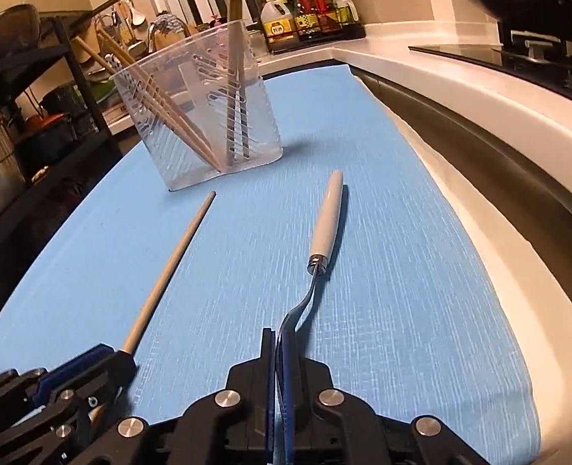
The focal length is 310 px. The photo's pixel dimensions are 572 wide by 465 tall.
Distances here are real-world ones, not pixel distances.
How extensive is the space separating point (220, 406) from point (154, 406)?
8.6 centimetres

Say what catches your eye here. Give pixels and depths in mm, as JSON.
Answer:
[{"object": "fork", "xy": [318, 255], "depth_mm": 169}]

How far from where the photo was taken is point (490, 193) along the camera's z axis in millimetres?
216

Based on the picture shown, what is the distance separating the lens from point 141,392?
135 mm

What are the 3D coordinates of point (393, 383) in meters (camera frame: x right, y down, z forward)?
(0.044, 0.060, 0.109)

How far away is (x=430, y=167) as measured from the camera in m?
0.253

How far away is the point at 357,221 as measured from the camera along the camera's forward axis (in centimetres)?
20.1

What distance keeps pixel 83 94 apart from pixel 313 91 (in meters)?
0.824

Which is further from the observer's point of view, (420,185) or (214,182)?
(214,182)

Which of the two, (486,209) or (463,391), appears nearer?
(463,391)

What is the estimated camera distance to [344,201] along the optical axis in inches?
8.85

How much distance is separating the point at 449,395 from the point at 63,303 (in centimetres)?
29.7

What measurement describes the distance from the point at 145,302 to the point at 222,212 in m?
0.105

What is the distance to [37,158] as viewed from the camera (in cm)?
69.5

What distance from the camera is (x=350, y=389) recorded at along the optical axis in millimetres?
113

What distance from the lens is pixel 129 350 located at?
0.521ft

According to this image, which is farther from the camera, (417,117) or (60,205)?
(60,205)

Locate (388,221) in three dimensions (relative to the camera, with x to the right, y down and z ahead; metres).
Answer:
(0.066, -0.008, 0.193)
